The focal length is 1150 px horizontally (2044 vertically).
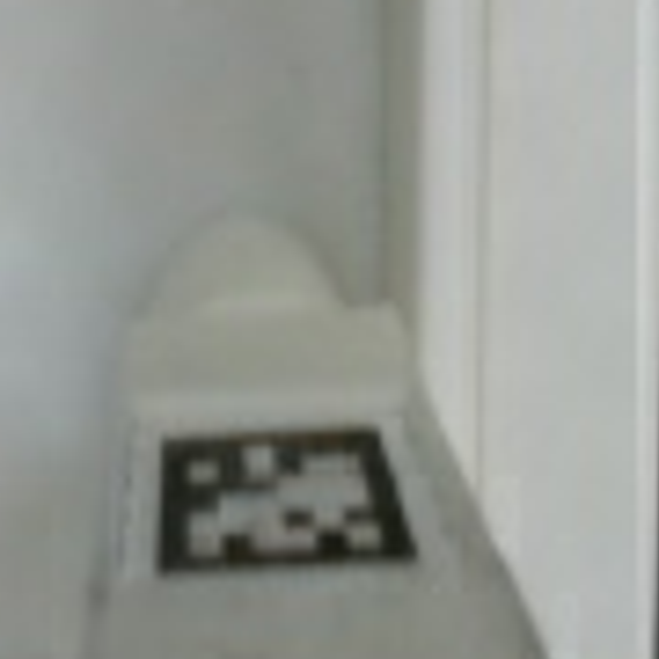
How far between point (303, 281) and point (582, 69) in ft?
0.12

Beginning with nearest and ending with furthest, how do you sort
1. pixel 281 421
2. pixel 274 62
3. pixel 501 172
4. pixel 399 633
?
pixel 399 633, pixel 281 421, pixel 501 172, pixel 274 62

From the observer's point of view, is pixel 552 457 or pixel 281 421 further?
pixel 552 457

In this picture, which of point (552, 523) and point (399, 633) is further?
point (552, 523)

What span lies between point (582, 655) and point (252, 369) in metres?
0.06

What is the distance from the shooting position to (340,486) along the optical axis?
0.09 meters

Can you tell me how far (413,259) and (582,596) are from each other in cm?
3.0

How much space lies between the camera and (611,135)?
13.0cm

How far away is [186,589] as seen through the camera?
75mm

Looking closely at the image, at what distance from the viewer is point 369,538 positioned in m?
0.08

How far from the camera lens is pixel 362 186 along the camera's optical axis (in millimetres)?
153

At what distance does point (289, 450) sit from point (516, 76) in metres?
0.05

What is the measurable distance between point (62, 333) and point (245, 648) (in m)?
0.09

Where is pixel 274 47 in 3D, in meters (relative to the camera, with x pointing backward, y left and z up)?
(-0.150, 0.007, 0.021)

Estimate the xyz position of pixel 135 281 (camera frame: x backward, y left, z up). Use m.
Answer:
(-0.152, 0.026, 0.004)

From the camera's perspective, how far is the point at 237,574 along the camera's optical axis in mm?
77

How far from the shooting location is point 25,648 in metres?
0.16

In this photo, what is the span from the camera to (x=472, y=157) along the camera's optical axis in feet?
0.42

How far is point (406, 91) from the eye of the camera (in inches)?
5.44

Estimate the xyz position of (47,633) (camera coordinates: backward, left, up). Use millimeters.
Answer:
(-157, 39, -24)

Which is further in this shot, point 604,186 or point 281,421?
point 604,186

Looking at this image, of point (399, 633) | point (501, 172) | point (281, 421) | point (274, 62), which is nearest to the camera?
point (399, 633)
